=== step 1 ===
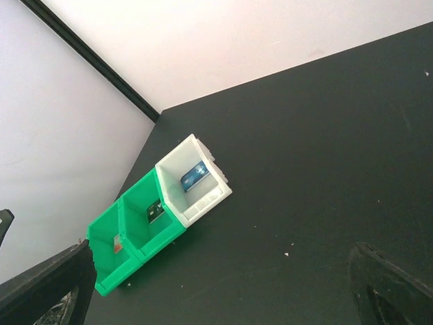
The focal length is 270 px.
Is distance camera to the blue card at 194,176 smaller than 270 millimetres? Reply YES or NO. NO
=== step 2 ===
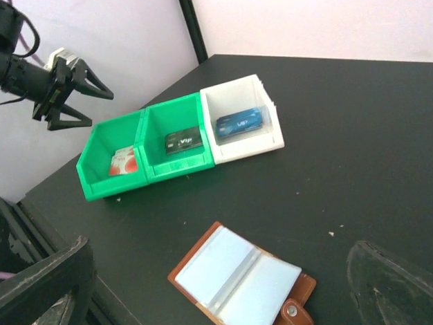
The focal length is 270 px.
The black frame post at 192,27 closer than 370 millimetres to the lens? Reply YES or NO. NO
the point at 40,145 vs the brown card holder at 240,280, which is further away the point at 40,145
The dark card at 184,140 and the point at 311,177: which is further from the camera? the dark card at 184,140
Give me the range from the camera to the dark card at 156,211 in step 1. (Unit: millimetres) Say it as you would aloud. six hundred seventy-five millimetres
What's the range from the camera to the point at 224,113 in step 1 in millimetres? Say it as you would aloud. seven hundred sixty millimetres
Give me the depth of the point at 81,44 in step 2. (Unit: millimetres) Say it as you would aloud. six hundred sixty-four millimetres
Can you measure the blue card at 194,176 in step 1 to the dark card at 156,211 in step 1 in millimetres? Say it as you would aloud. one hundred thirty-four millimetres
